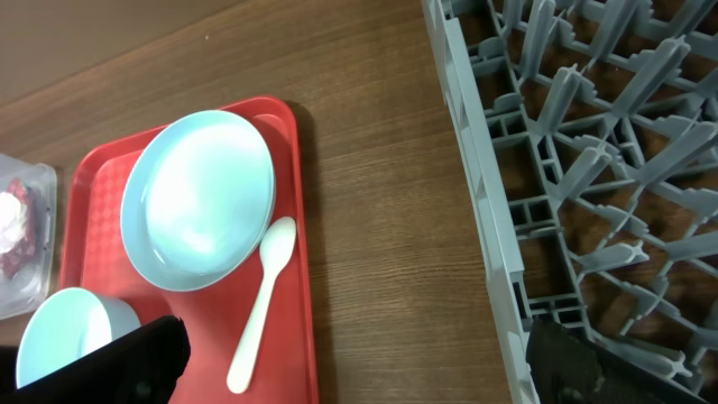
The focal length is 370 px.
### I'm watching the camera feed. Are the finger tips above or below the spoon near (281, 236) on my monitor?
below

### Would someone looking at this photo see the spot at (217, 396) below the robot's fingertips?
yes

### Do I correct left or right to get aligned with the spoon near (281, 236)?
left

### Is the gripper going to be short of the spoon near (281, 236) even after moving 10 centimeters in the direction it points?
yes

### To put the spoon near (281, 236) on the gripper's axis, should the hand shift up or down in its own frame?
down

